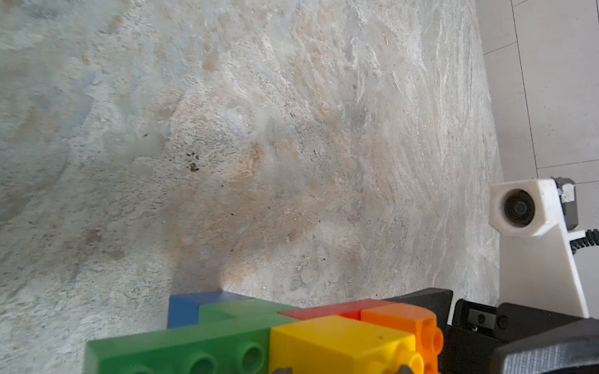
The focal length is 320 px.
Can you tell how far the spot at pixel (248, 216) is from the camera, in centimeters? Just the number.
21.7

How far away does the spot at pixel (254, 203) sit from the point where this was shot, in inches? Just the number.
8.7

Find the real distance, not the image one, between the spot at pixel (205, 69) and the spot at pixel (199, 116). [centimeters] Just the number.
2.9

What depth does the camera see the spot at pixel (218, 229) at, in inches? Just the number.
8.0

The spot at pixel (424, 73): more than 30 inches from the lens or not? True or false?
false

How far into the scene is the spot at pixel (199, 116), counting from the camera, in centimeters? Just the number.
20.3

